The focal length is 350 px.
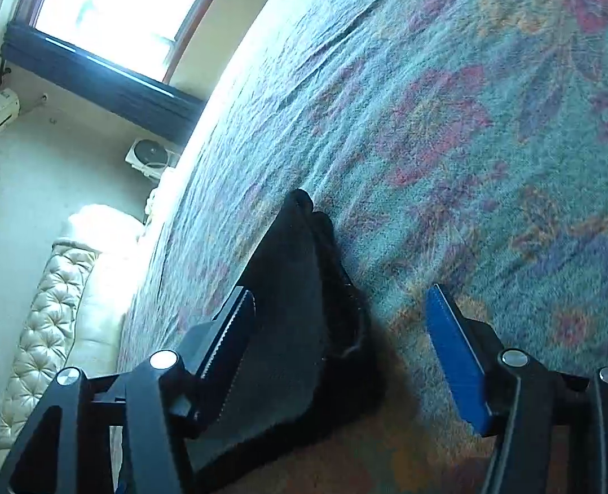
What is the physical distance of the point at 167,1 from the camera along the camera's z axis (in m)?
2.402

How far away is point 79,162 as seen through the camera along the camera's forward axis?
257.9 centimetres

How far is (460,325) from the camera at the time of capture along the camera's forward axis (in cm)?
8.9

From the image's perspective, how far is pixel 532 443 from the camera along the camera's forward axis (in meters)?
0.048

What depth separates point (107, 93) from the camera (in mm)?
2631

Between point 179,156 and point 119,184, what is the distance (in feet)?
2.084

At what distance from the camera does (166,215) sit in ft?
4.125

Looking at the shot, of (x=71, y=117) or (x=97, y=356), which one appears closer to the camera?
(x=97, y=356)

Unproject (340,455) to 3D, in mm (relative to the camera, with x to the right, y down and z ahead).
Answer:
(16, 107, 154)

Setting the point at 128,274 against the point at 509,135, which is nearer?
the point at 509,135

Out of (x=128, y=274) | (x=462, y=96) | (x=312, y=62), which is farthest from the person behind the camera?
(x=128, y=274)

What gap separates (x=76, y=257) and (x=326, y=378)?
2124mm

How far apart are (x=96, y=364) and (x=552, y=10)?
184.1 cm

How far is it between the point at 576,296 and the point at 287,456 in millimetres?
183

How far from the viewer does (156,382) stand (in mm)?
73

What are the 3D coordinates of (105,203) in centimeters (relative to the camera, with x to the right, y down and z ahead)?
(-161.5, -30.3, 246.8)

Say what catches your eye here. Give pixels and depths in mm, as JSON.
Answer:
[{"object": "pants", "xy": [305, 316], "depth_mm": 184}, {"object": "flowered cover", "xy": [536, 92], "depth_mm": 114}]

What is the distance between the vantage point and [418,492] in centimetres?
11.0
